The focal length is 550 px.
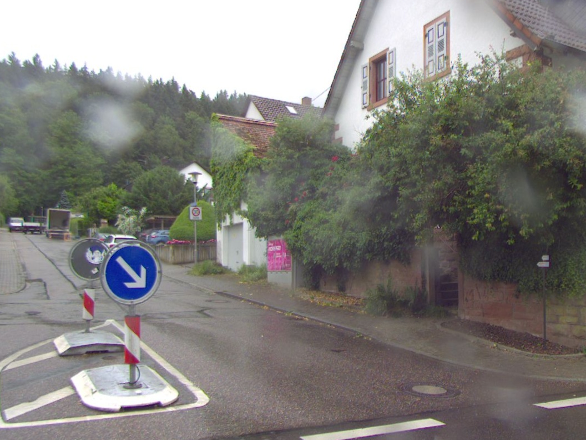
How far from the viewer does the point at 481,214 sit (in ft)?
28.2

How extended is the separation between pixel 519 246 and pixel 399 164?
110 inches

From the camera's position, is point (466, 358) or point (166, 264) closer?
point (166, 264)

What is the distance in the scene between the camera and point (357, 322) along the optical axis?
37.6 ft

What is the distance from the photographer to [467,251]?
11.4m

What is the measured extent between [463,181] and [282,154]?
920 centimetres

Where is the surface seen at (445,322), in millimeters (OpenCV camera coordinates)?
(3137, 2018, 10912)

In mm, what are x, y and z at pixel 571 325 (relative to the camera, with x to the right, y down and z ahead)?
(4990, 1811, 9305)

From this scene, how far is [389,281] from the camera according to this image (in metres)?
13.7

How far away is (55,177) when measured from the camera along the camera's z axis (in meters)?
5.87

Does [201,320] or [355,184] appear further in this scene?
[355,184]

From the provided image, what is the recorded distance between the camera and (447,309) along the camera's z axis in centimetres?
1193

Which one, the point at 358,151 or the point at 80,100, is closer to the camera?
the point at 80,100

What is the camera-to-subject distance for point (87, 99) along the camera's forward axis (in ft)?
19.4

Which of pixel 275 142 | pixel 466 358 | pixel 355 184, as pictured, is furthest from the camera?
pixel 275 142

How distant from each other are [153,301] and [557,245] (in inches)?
282

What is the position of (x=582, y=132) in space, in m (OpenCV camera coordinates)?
(4.69, -1.36, 8.58)

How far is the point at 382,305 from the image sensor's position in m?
12.5

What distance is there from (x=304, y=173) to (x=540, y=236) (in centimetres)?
990

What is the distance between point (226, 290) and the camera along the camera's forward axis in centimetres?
635

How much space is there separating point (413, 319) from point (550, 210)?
3.96 meters

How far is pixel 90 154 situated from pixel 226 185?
776 inches

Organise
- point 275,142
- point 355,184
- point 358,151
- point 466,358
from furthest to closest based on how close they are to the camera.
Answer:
point 275,142 → point 358,151 → point 355,184 → point 466,358
